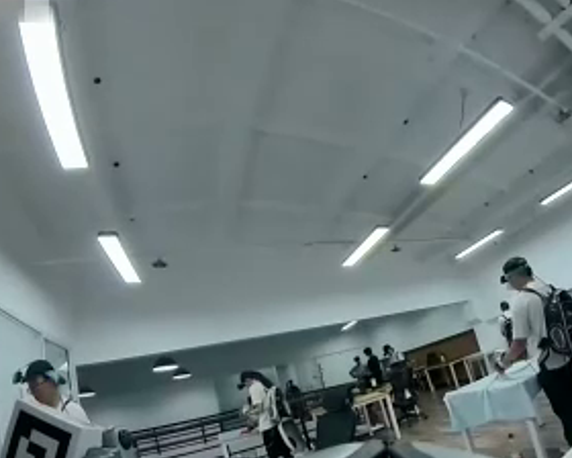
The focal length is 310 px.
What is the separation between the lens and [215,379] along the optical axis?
5.54 meters

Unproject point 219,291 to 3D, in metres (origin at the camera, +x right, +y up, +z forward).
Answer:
(-1.068, -0.953, 4.992)

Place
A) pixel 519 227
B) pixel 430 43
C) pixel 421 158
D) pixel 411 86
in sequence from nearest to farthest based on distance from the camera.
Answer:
pixel 430 43 → pixel 411 86 → pixel 421 158 → pixel 519 227

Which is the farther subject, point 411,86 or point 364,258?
point 364,258

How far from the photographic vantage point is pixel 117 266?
11.259 feet

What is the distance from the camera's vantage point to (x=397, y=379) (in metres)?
4.46

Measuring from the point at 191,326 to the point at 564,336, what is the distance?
470.8 cm

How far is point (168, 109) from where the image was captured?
2924 millimetres

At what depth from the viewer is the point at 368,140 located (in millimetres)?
3518

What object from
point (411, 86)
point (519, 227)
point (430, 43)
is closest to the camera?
point (430, 43)

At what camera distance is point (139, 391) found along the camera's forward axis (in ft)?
17.94

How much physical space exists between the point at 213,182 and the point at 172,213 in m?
0.79

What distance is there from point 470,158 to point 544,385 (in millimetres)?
3064

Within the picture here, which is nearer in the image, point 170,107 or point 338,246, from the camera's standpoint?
point 170,107

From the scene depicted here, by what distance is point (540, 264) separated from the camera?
450.0cm

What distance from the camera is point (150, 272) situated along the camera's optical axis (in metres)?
4.91

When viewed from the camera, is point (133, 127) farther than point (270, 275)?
No

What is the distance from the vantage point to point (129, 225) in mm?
4323

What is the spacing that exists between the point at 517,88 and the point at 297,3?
245.1cm

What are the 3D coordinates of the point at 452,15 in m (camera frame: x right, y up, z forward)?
(1.207, 1.845, 2.114)

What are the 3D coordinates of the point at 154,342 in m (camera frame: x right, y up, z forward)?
(-2.014, -1.576, 4.492)

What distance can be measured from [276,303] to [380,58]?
3.83m

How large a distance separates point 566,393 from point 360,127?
10.472ft
